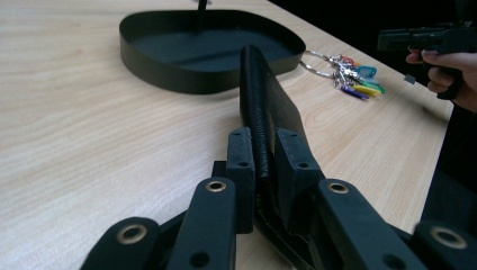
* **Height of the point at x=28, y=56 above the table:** 0.0 centimeters.
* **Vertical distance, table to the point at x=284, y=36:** 1.7 centimeters.
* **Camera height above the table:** 15.7 centimeters.
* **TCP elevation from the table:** 8.1 centimeters.
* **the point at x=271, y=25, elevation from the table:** 2.4 centimeters.
